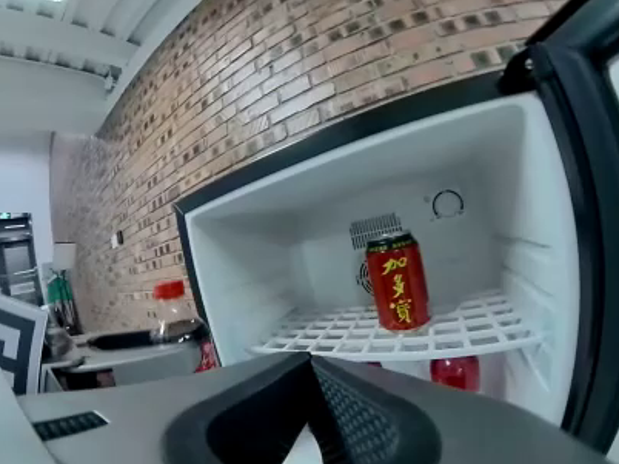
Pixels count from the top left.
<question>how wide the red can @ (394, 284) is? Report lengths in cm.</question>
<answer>About 6.0cm, judging by the image.</answer>
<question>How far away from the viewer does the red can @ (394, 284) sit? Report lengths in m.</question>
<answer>It's roughly 0.246m from the lens.</answer>
